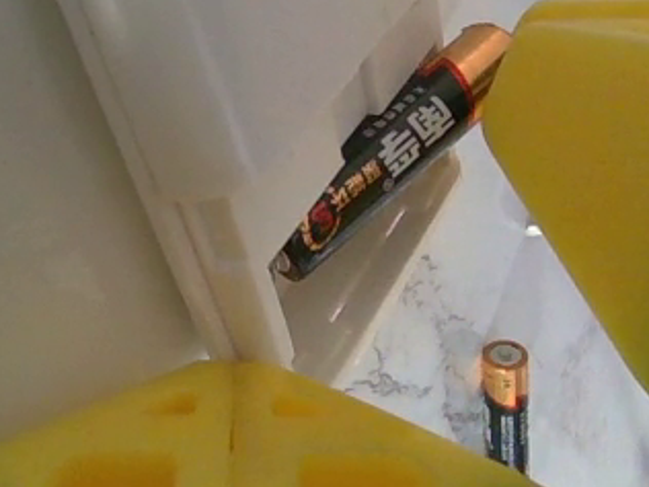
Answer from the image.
front-most of the spot at pixel (389, 116), the spot at pixel (177, 85) = spot at pixel (177, 85)
measured depth of the spot at pixel (514, 48) (centimetres) = 9.5
the spot at pixel (52, 48) camera distance (centimetres) = 7.0
camera range to the spot at pixel (547, 118) (centimetres) = 9.1
the spot at pixel (58, 321) depth (from camera) (centimetres) = 7.8
the spot at pixel (356, 60) depth from viewpoint (centimetres) = 8.3
